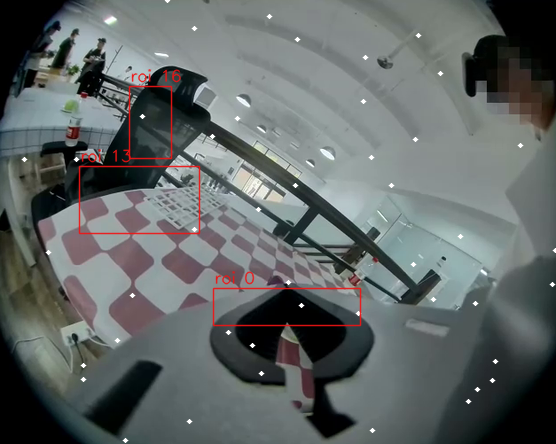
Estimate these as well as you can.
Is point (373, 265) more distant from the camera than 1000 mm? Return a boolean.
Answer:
False
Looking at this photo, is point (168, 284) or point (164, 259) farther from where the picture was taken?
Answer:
Point (164, 259)
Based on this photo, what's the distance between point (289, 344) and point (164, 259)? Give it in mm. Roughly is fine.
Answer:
Around 345 mm
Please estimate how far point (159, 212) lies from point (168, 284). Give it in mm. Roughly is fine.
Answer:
Around 233 mm
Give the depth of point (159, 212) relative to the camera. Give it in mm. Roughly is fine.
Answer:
Around 325 mm
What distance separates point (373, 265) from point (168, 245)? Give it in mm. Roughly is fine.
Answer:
Around 909 mm
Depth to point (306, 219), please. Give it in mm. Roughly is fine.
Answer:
Around 763 mm
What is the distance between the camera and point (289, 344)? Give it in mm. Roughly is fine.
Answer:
Around 249 mm
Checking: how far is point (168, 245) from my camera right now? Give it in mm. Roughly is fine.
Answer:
Around 276 mm
